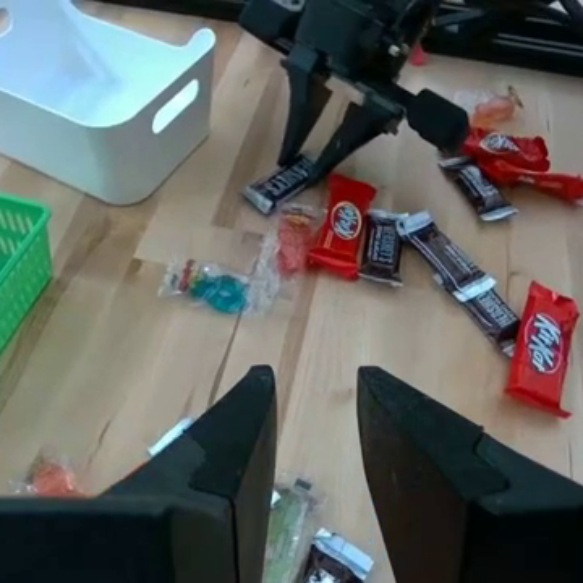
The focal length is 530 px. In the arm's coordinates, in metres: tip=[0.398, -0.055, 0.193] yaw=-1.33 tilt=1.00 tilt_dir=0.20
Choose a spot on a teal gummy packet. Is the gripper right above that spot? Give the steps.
Teal gummy packet: pixel (219, 292)
Where the gripper would land: (268, 565)
Error right in the picture ≈ -0.034 m
Error up in the picture ≈ 0.166 m
Picture right, in the arm's axes = (cos(yaw), sin(yaw)) = (cos(-1.33), sin(-1.33)) = (0.238, -0.971)
Picture up, in the arm's axes = (-sin(yaw), cos(yaw)) = (0.971, 0.238)
Move = error right × picture right + error up × picture up = -0.034 × (0.238, -0.971) + 0.166 × (0.971, 0.238) = (0.153, 0.073) m
New position = tip + move = (0.398, -0.055) + (0.153, 0.073) = (0.551, 0.018) m
Distance to move = √(0.153² + 0.073²) = 0.170 m
Lined up (within 0.02 m)? 0.170 ≥ 0.02, so no
